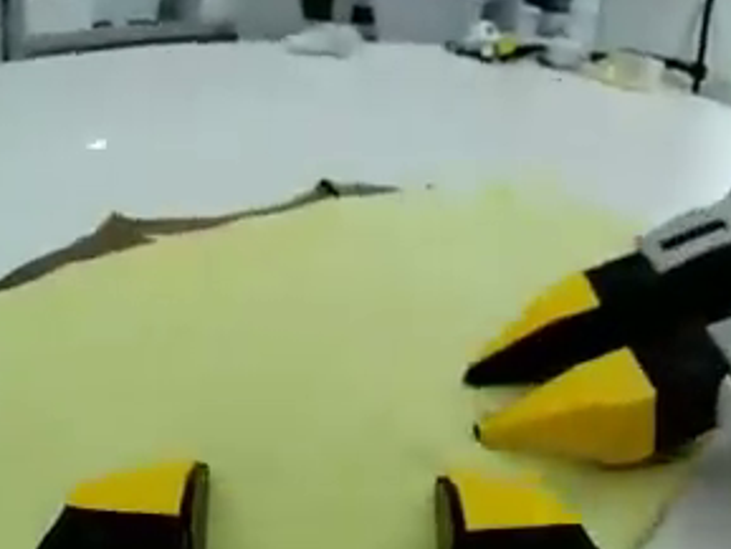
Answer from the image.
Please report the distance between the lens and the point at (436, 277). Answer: approximately 224 millimeters
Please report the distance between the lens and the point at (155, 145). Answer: approximately 358 millimeters
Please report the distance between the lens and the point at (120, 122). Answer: approximately 402 millimeters
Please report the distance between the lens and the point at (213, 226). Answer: approximately 241 millimeters
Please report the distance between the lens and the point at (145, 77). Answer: approximately 601 millimeters
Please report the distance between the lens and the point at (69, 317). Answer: approximately 168 millimeters
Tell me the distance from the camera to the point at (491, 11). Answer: approximately 3407 millimeters
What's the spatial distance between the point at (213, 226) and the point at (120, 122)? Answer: approximately 234 millimeters
